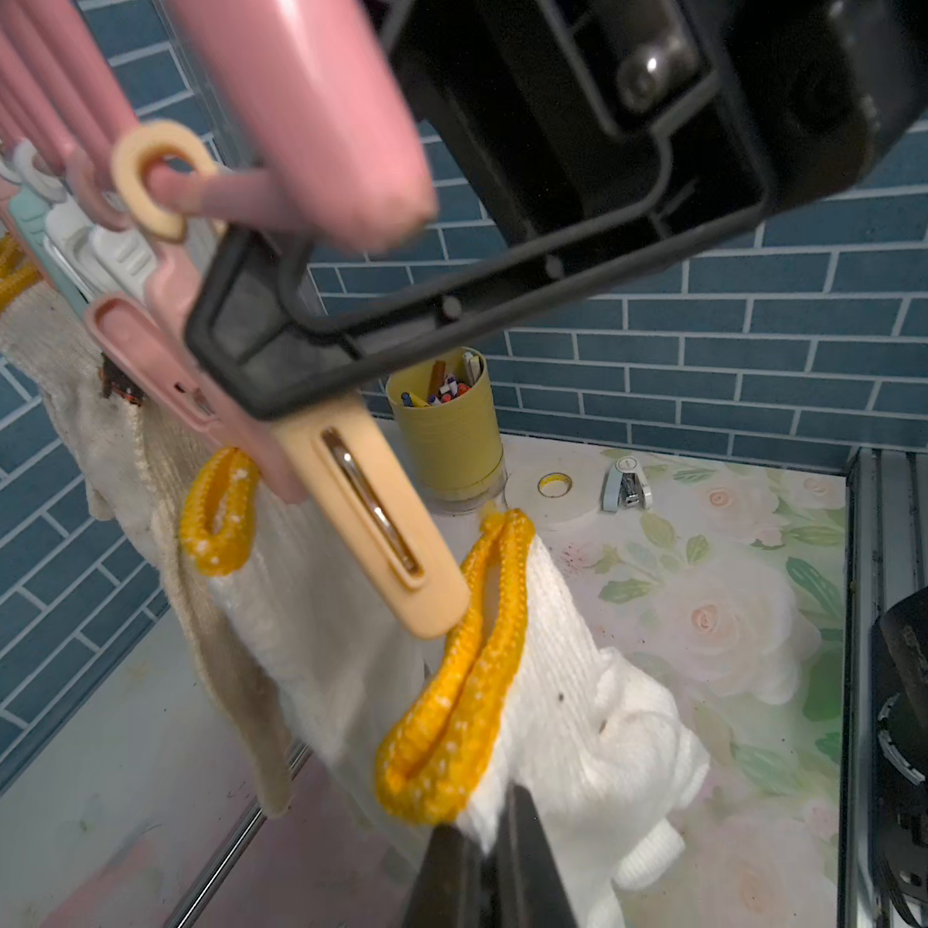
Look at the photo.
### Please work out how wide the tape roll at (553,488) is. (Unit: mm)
118 mm.

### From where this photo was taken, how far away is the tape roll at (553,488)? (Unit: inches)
24.8 in.

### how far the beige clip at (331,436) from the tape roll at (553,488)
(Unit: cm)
56.5 cm.

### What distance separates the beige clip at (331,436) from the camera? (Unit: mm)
77 mm.

